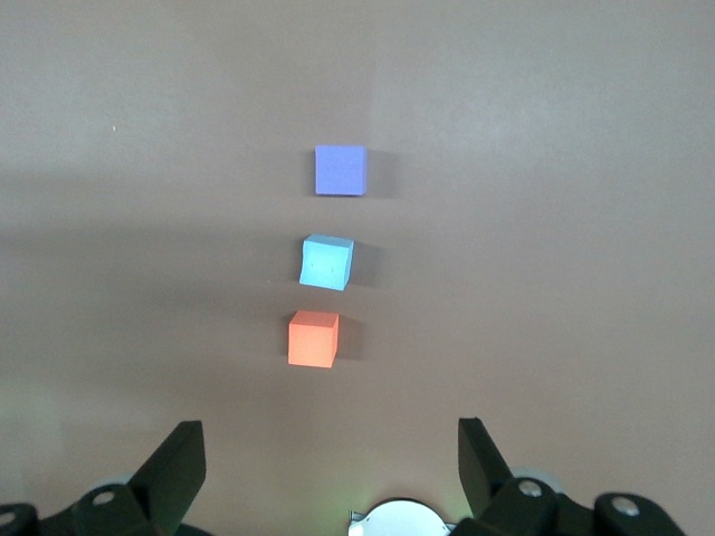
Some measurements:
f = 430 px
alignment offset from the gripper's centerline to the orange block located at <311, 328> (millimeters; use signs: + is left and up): +53, -73
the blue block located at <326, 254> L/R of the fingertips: left
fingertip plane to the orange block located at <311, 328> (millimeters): 432
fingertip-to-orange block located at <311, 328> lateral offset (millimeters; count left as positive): +53
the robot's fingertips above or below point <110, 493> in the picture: above
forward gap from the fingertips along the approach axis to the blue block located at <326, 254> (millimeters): 411
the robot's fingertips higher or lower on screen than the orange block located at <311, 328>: lower
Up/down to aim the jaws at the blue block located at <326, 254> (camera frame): up
